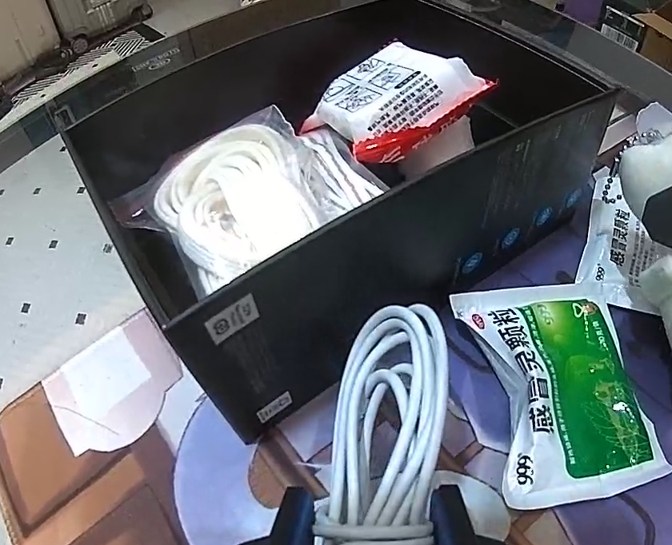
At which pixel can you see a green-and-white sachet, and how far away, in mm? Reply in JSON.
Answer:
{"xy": [577, 402], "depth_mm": 148}

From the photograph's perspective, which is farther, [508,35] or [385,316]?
[508,35]

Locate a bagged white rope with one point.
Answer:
[233, 210]

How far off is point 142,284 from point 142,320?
0.092 m

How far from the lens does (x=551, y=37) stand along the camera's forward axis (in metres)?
0.399

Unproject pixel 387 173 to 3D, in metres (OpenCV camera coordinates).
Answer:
(0.020, -0.040, 0.192)

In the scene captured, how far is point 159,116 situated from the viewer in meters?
0.184

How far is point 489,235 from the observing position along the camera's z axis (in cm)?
16.9

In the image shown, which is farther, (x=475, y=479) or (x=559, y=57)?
(x=559, y=57)

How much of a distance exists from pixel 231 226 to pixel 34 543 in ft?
0.451

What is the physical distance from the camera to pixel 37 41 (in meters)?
1.378

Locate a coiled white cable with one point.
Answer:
[389, 402]

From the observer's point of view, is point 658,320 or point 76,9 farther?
point 76,9

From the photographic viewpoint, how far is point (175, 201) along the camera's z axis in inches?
6.75

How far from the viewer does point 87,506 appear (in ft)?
0.481

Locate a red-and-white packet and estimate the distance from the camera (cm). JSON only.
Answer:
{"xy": [401, 98], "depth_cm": 17.4}

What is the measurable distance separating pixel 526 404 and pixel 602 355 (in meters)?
0.043

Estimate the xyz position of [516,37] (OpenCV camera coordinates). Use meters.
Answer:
(0.072, -0.104, 0.182)

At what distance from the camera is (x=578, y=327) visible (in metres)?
0.168

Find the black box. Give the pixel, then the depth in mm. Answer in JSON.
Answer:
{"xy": [377, 274], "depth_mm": 141}

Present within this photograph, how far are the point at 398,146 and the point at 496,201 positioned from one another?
43 mm

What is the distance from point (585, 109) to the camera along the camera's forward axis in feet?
0.490
